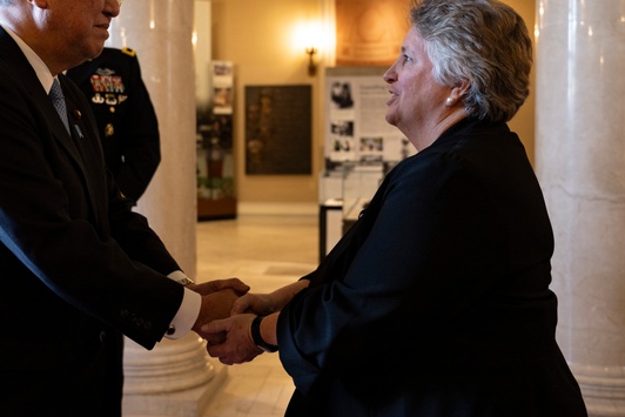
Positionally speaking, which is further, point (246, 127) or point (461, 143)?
point (246, 127)

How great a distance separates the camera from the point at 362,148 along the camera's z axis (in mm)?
13160

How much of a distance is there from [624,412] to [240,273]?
5339 mm

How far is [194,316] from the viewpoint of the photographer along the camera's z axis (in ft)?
6.55

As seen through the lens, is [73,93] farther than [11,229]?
Yes

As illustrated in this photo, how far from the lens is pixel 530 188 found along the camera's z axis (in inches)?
70.2

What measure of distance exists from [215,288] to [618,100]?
2718mm

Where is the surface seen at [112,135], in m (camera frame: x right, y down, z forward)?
(-0.85, -0.31, 3.86)

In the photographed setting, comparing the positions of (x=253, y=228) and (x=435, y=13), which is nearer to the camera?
(x=435, y=13)

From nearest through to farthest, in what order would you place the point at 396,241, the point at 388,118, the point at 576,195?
1. the point at 396,241
2. the point at 388,118
3. the point at 576,195

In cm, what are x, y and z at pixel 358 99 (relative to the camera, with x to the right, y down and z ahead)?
(66, -159, 1339)

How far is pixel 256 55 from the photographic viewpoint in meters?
15.1

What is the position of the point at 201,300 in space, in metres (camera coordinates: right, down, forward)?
(-0.26, 0.21, 2.12)

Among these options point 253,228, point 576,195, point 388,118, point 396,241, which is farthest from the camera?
point 253,228

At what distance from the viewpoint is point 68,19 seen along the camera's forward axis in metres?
1.98

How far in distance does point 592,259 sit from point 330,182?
174 inches

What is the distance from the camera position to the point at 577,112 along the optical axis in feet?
14.5

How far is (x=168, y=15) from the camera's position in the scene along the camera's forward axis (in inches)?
183

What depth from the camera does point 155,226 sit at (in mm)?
4704

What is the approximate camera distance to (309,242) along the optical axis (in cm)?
1198

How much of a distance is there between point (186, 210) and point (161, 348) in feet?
2.39

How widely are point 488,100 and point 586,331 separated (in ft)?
9.91

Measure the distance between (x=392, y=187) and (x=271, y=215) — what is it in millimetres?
13442
